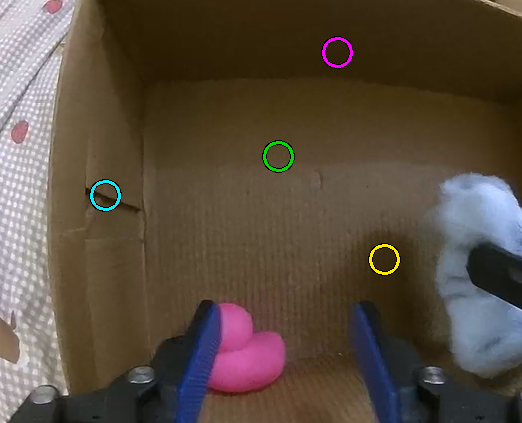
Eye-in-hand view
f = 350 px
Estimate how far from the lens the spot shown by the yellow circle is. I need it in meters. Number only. 0.201
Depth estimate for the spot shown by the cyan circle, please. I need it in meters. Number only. 0.139
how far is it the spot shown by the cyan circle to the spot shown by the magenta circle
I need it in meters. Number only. 0.141
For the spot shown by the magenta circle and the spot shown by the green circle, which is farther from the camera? spot shown by the green circle
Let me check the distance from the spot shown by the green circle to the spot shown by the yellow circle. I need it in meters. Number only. 0.089
